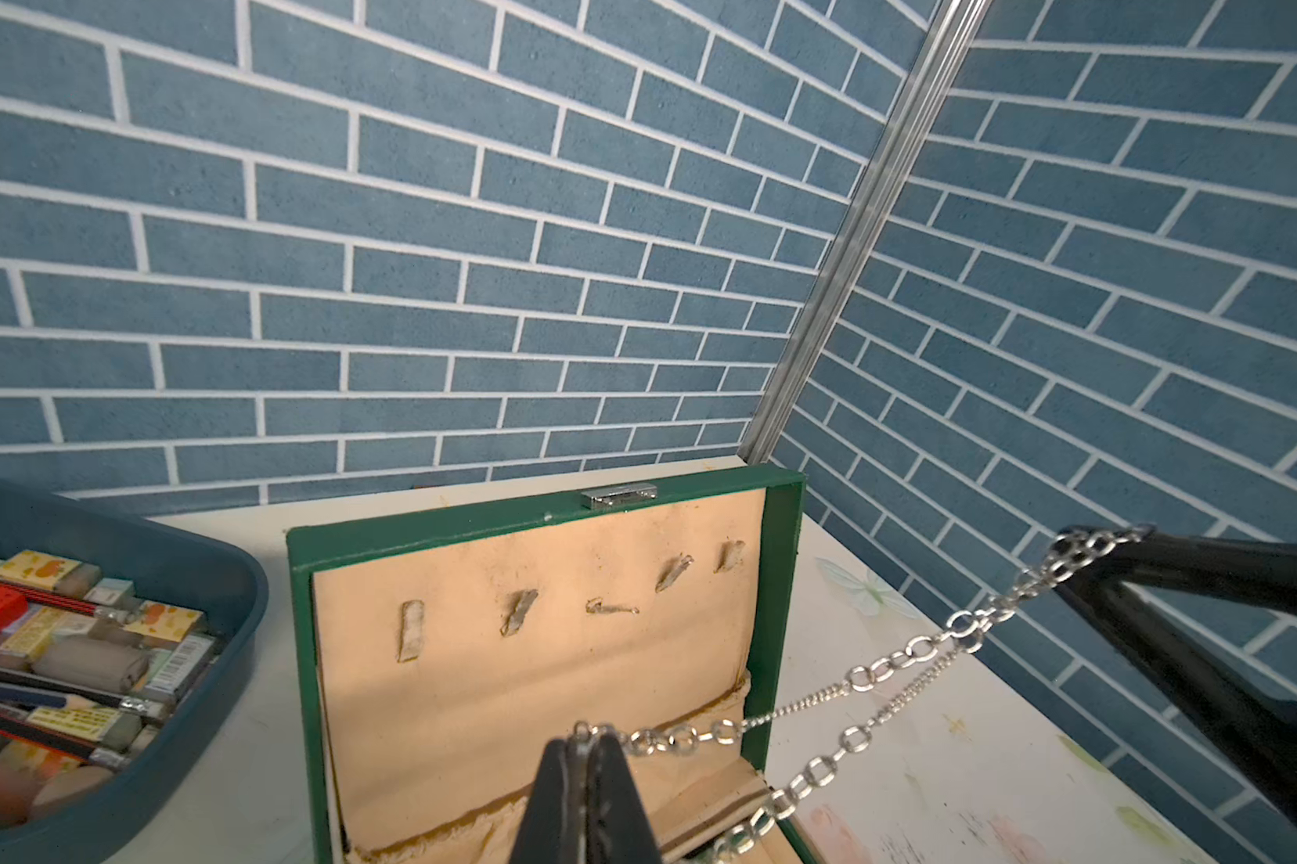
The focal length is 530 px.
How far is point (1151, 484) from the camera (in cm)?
45.5
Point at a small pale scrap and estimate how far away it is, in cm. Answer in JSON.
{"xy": [408, 653], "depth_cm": 17.0}
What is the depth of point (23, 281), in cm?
30.3
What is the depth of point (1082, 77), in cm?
47.5
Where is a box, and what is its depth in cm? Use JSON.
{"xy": [424, 734], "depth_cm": 18.0}
